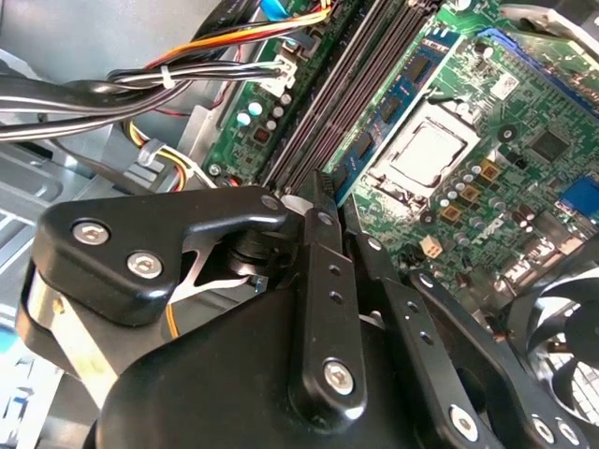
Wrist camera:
Between the spot at (180, 132) and the spot at (71, 394), the one lying at greater depth is the spot at (180, 132).
The nearer to the camera, of the spot at (214, 115) and the spot at (102, 393), is the spot at (102, 393).
The spot at (180, 132) lies at a distance from the spot at (71, 394) of about 165 millimeters.
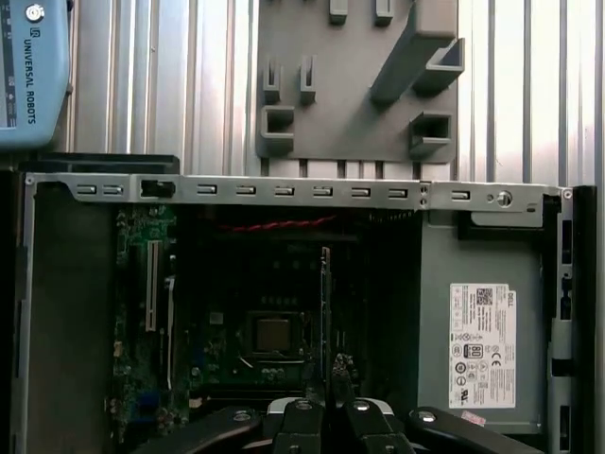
Between the spot at (319, 196) and the spot at (103, 409), the one lying at greater depth is the spot at (103, 409).
The nearer to the camera, of the spot at (272, 41) and the spot at (85, 370), is the spot at (85, 370).
The spot at (103, 409) lies at a distance from the spot at (497, 46) of about 539 millimeters.
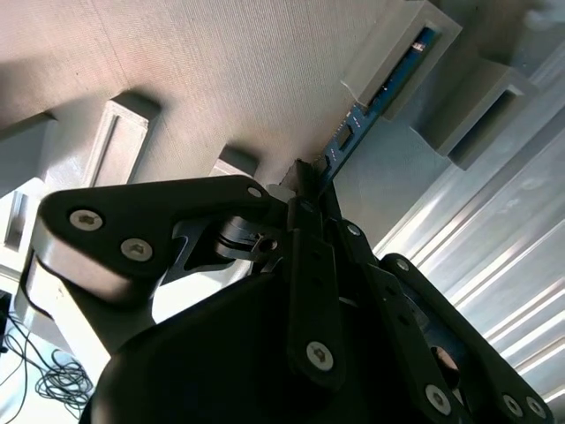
The nearer to the camera, of the spot at (168, 24) and the spot at (447, 177), is the spot at (168, 24).
The spot at (447, 177) lies at a distance from the spot at (246, 87) of about 100 millimeters.
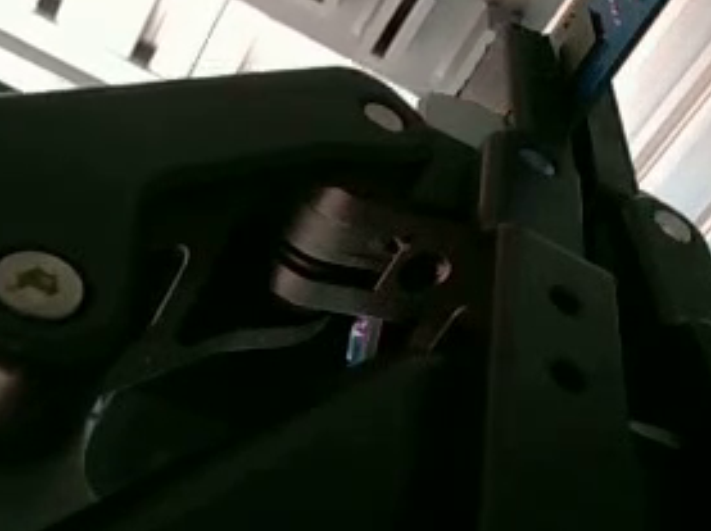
The nearer to the camera, of the spot at (29, 352) and the spot at (583, 180), is the spot at (29, 352).
The spot at (571, 237) lies at a distance from the spot at (560, 124) of about 28 millimeters.
